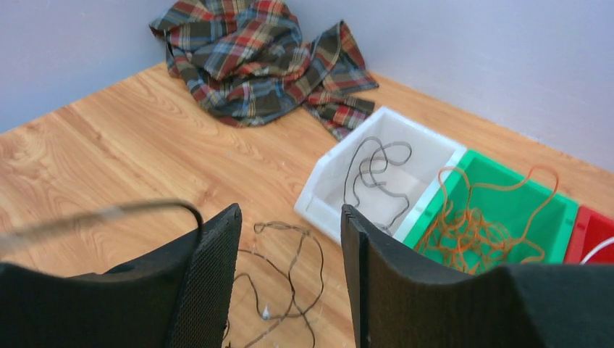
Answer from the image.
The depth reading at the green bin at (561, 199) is 327 millimetres.
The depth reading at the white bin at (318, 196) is 382 millimetres.
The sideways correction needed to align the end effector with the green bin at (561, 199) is 278 millimetres to the right.
